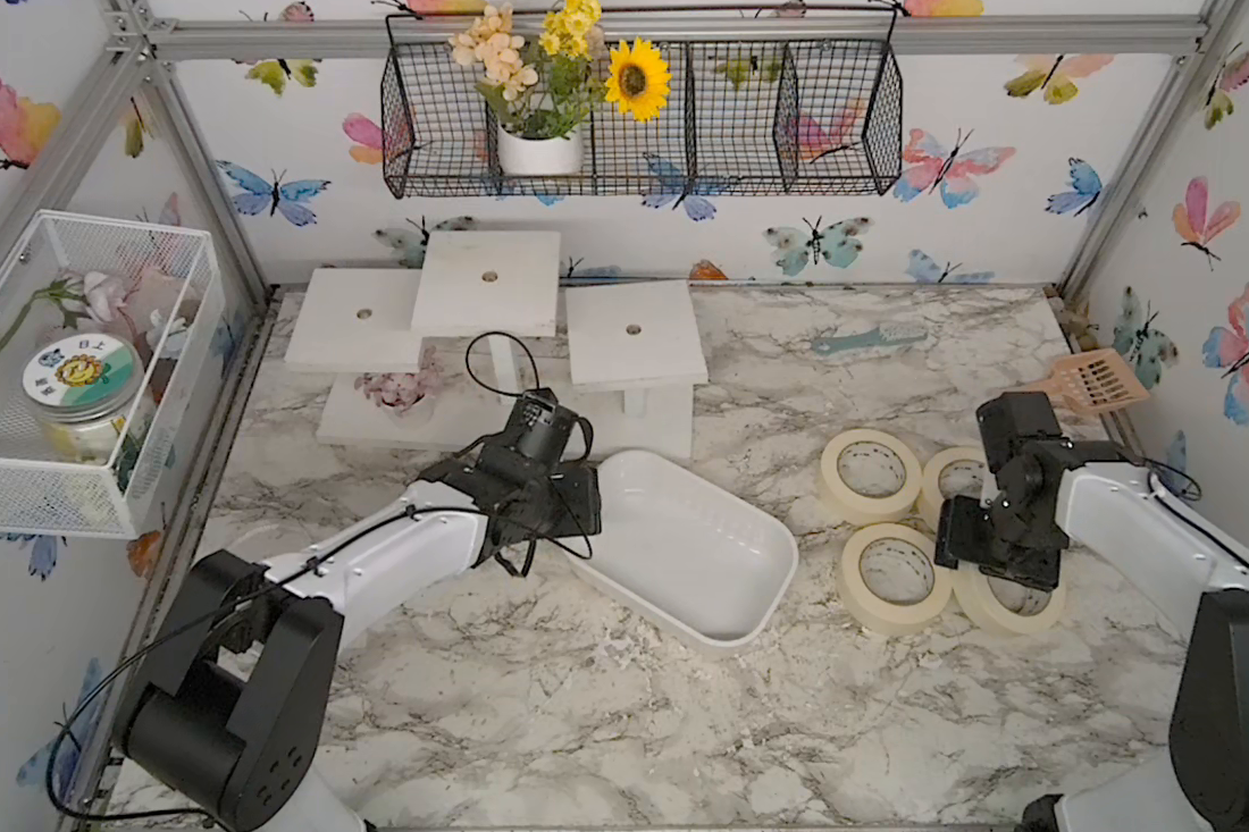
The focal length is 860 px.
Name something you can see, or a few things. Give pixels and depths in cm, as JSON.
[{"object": "pink artificial flower", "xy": [395, 389], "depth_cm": 98.8}, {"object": "artificial flower pot", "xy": [546, 74], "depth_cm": 88.0}, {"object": "green lid jar", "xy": [78, 389], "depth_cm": 65.4}]
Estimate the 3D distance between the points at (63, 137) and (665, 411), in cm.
70.0
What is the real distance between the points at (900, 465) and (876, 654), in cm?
22.6
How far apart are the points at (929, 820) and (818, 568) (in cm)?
26.4
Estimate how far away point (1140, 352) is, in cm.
112.5
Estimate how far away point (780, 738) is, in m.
0.846
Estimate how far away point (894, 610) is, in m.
0.903
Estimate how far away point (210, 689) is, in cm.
47.9
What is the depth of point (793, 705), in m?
0.865
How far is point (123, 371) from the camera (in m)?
0.673
